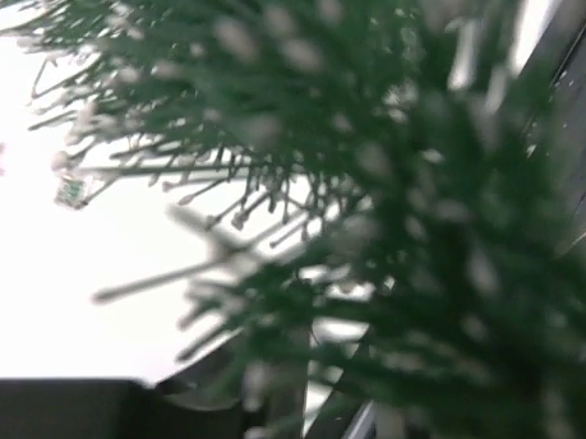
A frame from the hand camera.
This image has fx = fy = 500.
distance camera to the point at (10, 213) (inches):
15.8
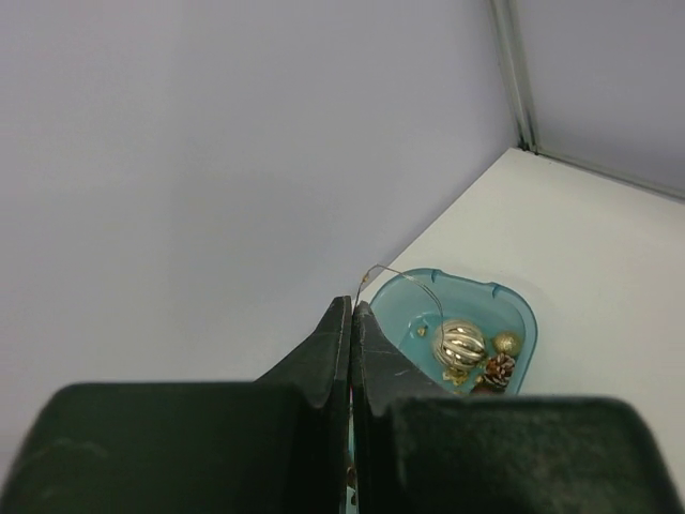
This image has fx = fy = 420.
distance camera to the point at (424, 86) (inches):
26.5
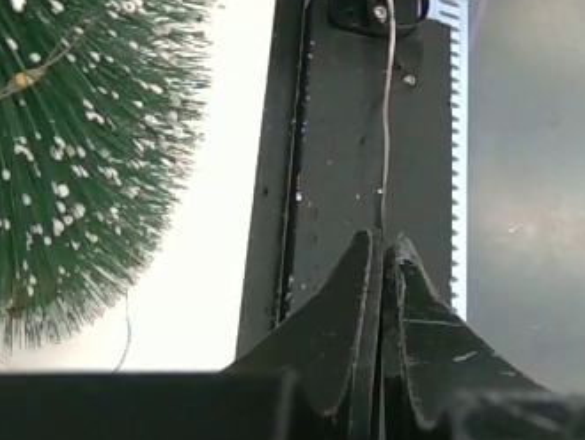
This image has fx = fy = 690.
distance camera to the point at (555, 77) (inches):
21.7
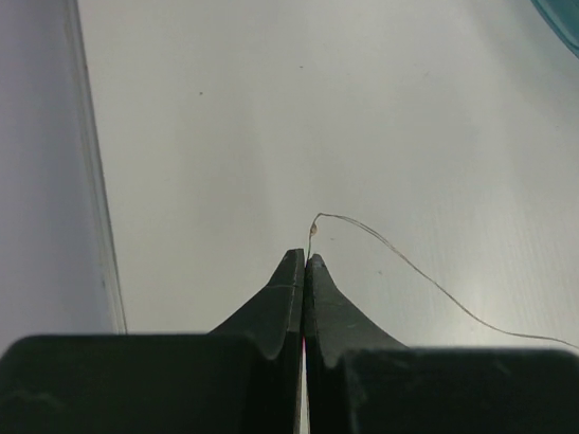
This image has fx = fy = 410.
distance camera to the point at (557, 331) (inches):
12.8
